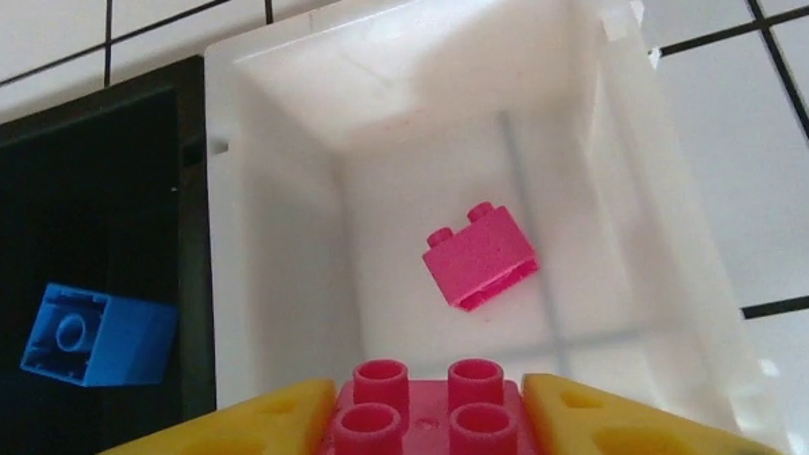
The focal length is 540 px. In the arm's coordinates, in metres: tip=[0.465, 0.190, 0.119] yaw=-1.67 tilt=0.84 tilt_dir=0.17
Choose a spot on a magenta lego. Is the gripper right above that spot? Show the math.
Magenta lego: pixel (429, 454)
Where the gripper would land: (426, 406)
Error right in the image ≈ 0.006 m
Error up in the image ≈ -0.005 m
Image right, in the arm's axes = (cos(yaw), sin(yaw)) = (cos(-1.67), sin(-1.67)) = (-0.099, -0.995)
Image up, in the arm's axes = (-sin(yaw), cos(yaw)) = (0.995, -0.099)
Move = error right × image right + error up × image up = 0.006 × (-0.099, -0.995) + (-0.005) × (0.995, -0.099) = (-0.006, -0.005) m
Target = tip + move = (0.465, 0.190) + (-0.006, -0.005) = (0.459, 0.185) m
Distance to move = √((-0.006)² + (-0.005)²) = 0.008 m
Lined up (within 0.02 m)? 0.008 < 0.02, so yes
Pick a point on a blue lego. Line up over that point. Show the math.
Blue lego: pixel (98, 337)
Where the gripper would land: (426, 406)
Error right in the image ≈ -0.137 m
Error up in the image ≈ 0.023 m
Image right, in the arm's axes = (cos(yaw), sin(yaw)) = (cos(-1.67), sin(-1.67)) = (-0.099, -0.995)
Image up, in the arm's axes = (-sin(yaw), cos(yaw)) = (0.995, -0.099)
Move = error right × image right + error up × image up = -0.137 × (-0.099, -0.995) + 0.023 × (0.995, -0.099) = (0.036, 0.134) m
Target = tip + move = (0.465, 0.190) + (0.036, 0.134) = (0.501, 0.324) m
Distance to move = √(0.036² + 0.134²) = 0.139 m
Lined up to begin with (within 0.02 m)? 0.139 ≥ 0.02, so no
